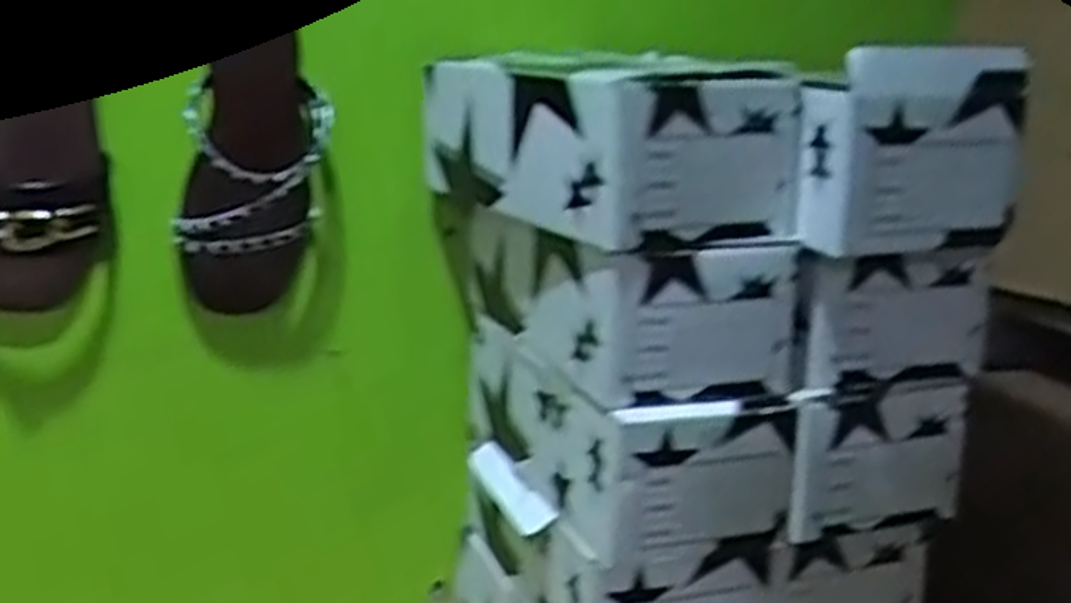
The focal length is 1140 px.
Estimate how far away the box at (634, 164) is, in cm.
73.6
